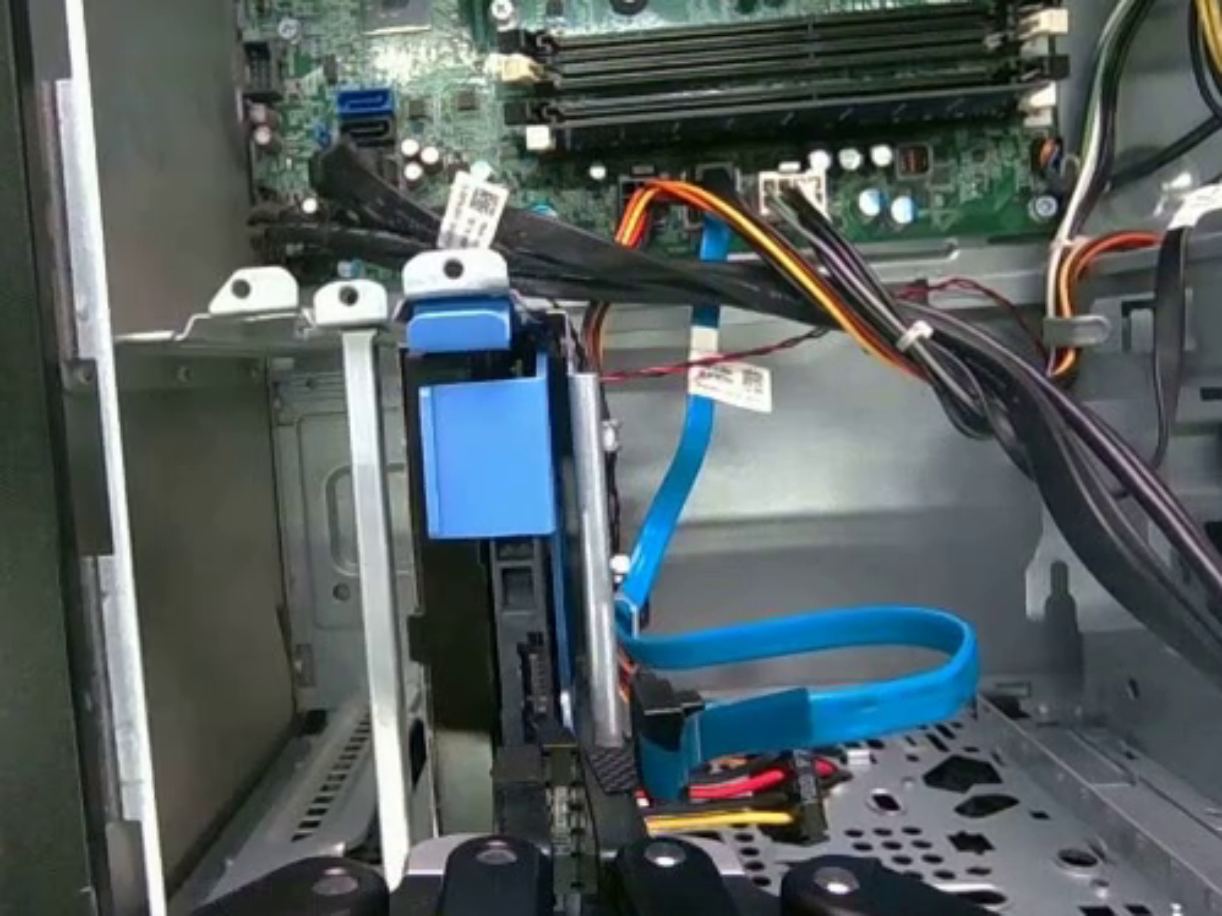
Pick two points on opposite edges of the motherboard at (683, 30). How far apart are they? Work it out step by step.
True span ~ 24.1 cm
Edge pixels: (241, 30), (1064, 30)
Apparent span = 1064 - 241 = 823 px
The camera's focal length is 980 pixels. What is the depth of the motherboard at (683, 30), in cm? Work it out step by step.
Depth = focal length * true span / apparent span = 980 * 24.1 / 823 = 28.7 cm
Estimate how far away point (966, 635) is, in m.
0.17
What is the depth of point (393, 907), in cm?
11.0
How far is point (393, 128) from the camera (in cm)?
29.7
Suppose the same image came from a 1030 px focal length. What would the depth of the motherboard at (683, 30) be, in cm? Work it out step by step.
Depth = focal length * true span / apparent span = 1030 * 24.1 / 823 = 30.2 cm
